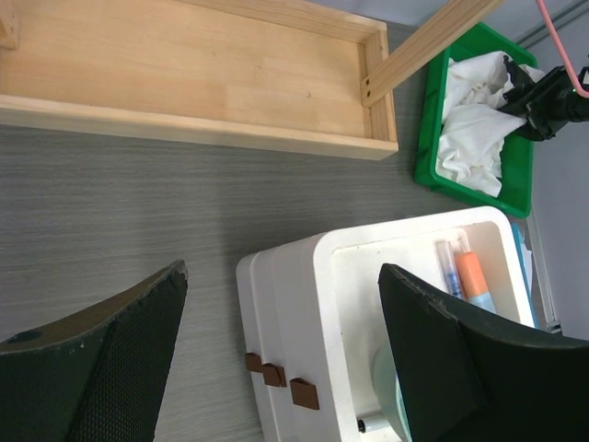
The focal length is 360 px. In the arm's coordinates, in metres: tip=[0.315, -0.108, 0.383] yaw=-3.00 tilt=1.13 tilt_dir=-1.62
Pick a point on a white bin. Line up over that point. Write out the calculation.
White bin: at (304, 305)
Going straight down, the gripper lands at: (188, 291)
Gap right in the picture ≈ 0.073 m
Gap up in the picture ≈ -0.017 m
Picture right, in the arm's axes = (cos(yaw), sin(yaw)) = (cos(-3.00), sin(-3.00)) = (-0.990, -0.141)
Picture up, in the arm's axes = (-sin(yaw), cos(yaw)) = (0.141, -0.990)
Move = gap right · picture right + gap up · picture up = 0.073 · (-0.990, -0.141) + (-0.017) · (0.141, -0.990) = (-0.075, 0.007) m
Target = tip + move = (0.315, -0.108) + (-0.075, 0.007) = (0.240, -0.101) m
Length of the move = √((-0.075)² + 0.007²) = 0.075 m
Lined up before moving (within 0.02 m)? 0.075 ≥ 0.02, so no
